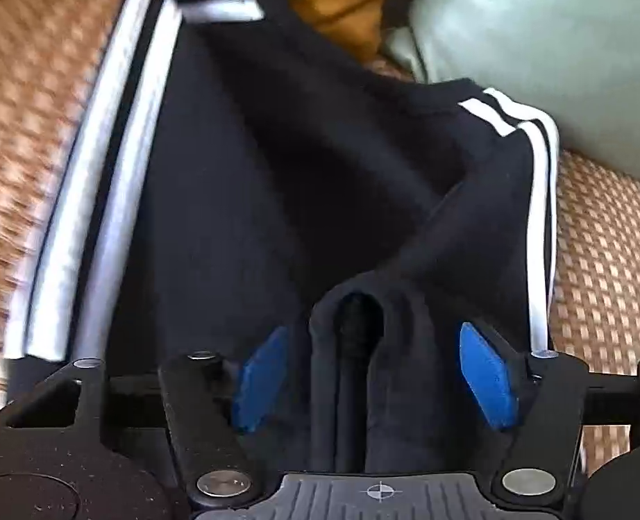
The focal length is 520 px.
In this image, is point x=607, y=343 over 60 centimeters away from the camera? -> no
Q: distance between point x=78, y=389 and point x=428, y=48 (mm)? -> about 378 millimeters
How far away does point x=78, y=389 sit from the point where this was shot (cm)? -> about 9 centimeters
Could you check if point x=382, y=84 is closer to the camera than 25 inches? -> yes
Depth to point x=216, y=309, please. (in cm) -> about 19 centimeters
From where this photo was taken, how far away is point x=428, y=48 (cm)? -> about 39 centimeters
